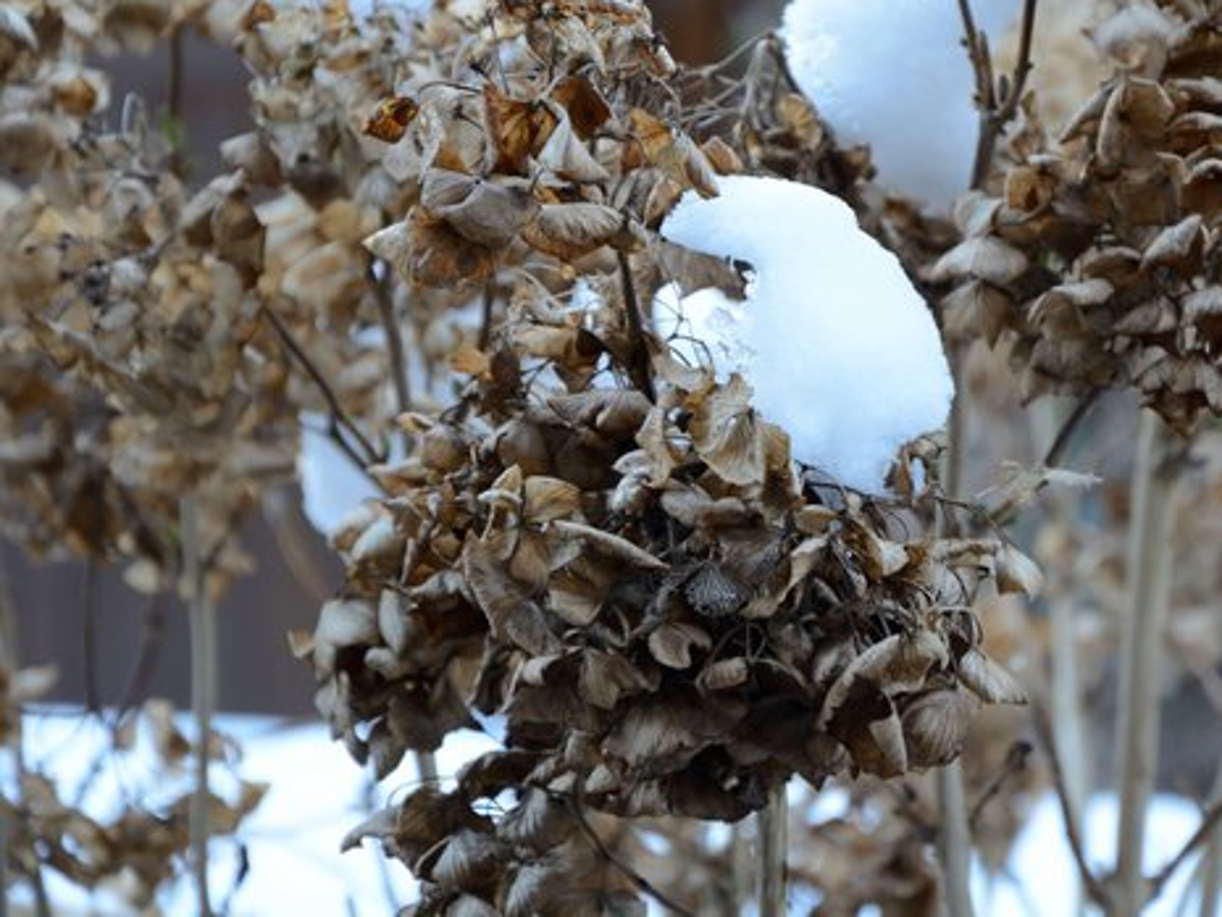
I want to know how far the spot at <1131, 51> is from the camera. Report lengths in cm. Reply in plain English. From the viewpoint of this photo, the spot at <1131, 51> is 88.8 centimeters away.
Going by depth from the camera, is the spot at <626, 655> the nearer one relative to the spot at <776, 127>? yes
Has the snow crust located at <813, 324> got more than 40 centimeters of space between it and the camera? yes
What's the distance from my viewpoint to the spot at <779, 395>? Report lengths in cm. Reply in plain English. The range from the camera to the spot at <779, 395> is 78.5 centimeters.
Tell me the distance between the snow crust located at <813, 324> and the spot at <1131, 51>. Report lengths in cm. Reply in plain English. Measured in 3D, the distance from the snow crust located at <813, 324> to the spot at <1131, 51> is 15.5 centimeters.
